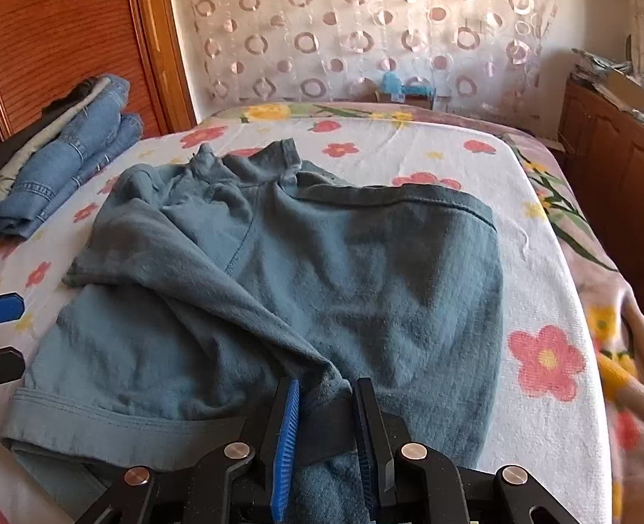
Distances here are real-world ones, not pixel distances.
how far away is point 202,349 from point 164,511
Reply in plain English.
Answer:
About 87 mm apart.
Between point 129,455 and the pants at pixel 275,281, how far is it? Reply in plain English. If something is missing from the image, reply "null".
Answer:
It's about 108 mm.
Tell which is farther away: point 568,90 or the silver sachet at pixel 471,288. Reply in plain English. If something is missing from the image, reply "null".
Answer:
null
